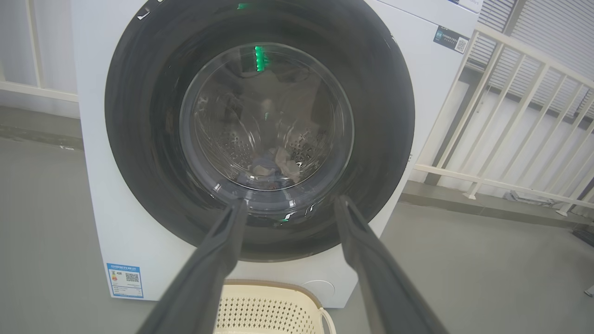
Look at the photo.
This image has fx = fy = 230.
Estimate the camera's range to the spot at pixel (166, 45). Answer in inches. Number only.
11.5

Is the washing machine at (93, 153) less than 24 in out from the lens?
yes

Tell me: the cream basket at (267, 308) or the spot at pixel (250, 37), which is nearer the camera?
spot at pixel (250, 37)

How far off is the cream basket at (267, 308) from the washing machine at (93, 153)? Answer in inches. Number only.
18.5

